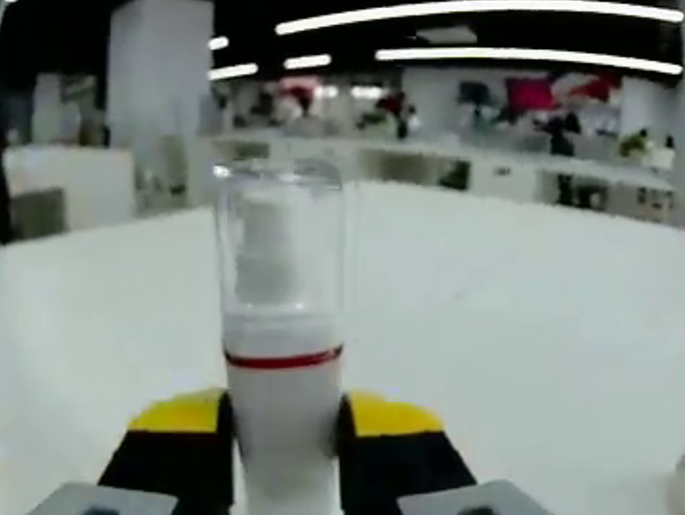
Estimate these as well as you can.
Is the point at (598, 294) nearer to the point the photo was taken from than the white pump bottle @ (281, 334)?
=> no
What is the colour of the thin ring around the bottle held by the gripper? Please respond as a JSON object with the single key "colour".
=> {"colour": "red"}
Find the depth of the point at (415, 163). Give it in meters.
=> 2.897 m
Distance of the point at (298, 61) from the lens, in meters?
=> 4.477 m
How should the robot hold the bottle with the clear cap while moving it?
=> Keep it upright, gripping its body gently.
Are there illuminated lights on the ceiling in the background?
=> Yes, several bright strip lights are visible on the ceiling.
